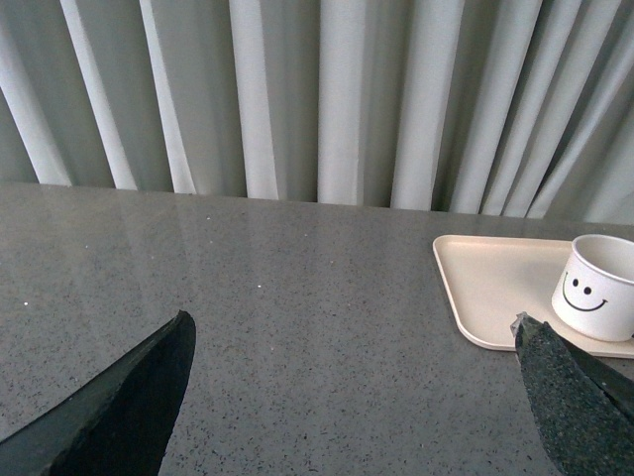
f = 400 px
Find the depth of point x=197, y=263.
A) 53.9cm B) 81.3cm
A

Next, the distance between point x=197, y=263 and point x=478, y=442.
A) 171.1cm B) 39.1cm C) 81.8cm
B

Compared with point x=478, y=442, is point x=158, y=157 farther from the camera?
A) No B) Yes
B

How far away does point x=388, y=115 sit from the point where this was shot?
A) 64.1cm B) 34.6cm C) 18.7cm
A

